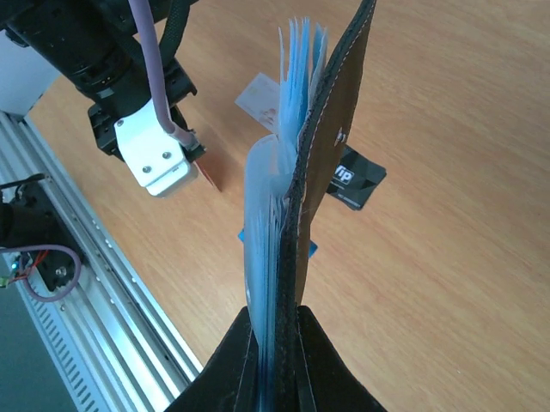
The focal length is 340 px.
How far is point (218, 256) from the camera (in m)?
0.41
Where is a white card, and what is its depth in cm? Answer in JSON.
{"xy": [259, 100], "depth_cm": 44.1}
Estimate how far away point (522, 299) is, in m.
0.29
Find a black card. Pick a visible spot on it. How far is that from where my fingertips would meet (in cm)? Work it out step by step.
Where the fingertips would meet: at (274, 323), depth ≈ 9.5 cm
Black card: at (357, 176), depth ≈ 36.9 cm
Forward = object depth − fingertip depth = 36.9 − 9.5 = 27.4 cm
Right of the fingertips ≈ 9.2 cm
Down from the fingertips ≈ -6.3 cm
Distance = √(forward² + right² + down²) = √(27.4² + 9.2² + (-6.3)²) = 29.6 cm
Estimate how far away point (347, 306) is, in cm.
34.1
